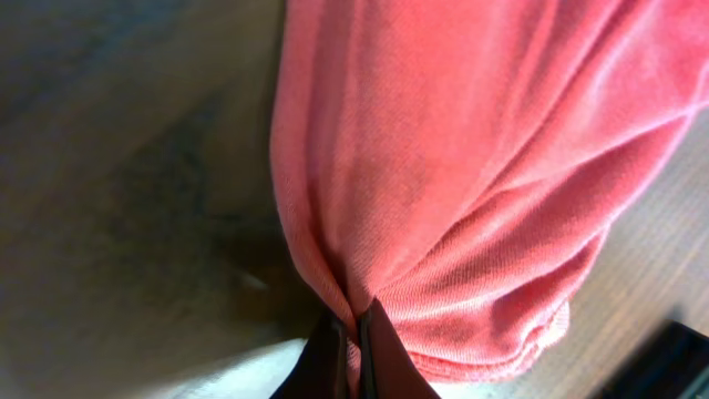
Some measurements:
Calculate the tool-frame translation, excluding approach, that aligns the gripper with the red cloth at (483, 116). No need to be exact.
4 cm to the right, 5 cm up.
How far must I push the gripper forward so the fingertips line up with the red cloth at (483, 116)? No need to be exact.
Roughly 3 cm.
